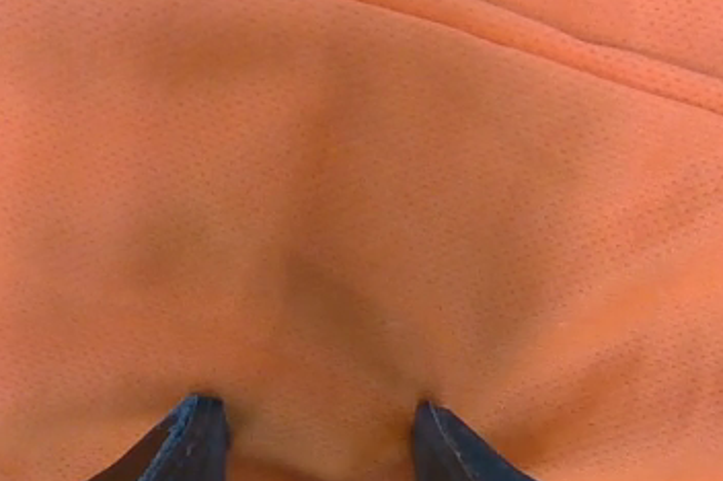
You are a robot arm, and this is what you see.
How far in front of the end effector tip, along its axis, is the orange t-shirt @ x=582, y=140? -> 2.9 cm forward.
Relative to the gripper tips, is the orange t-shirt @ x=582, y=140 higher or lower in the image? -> Higher.
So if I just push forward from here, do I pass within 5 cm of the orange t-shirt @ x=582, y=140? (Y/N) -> N.
